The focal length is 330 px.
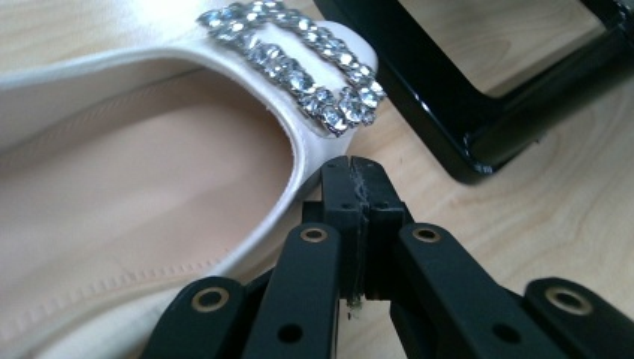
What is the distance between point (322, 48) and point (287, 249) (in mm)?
78

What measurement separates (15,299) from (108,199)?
35 mm

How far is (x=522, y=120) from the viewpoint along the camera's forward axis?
0.12 meters

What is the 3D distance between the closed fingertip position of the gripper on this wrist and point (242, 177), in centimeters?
3.9

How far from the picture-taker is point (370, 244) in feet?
0.27

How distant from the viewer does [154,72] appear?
111 millimetres

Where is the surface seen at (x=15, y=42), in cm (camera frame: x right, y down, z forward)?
(-11.2, -5.1, 12.0)

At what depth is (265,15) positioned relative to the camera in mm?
117

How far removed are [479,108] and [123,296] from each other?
0.16 meters

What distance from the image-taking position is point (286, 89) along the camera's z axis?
0.341 feet

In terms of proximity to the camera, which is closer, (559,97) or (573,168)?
(559,97)

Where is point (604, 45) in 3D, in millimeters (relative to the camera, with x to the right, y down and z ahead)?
(84, -39, 94)

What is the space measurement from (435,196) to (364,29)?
3.47 inches

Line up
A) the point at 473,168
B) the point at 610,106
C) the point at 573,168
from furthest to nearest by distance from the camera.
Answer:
the point at 610,106 > the point at 573,168 > the point at 473,168

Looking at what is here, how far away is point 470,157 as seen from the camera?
143mm

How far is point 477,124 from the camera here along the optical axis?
15.1 centimetres

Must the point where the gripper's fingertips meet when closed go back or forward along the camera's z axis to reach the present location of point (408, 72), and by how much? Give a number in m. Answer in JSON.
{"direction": "forward", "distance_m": 0.043}

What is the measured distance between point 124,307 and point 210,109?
0.226 feet

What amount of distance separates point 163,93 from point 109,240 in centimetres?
5.2

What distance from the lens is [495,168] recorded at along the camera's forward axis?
0.14 metres

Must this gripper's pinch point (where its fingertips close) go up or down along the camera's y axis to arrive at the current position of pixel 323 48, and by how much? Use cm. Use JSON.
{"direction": "up", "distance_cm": 4.9}

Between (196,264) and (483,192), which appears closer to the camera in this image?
(196,264)

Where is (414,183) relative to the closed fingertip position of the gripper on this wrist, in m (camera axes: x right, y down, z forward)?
(0.033, 0.000, 0.032)

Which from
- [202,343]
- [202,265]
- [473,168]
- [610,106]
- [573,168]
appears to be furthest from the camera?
[610,106]

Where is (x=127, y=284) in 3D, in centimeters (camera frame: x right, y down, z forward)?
(-5.6, 3.1, 9.6)

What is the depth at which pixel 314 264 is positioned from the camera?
64 millimetres

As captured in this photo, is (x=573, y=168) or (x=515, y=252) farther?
(x=573, y=168)
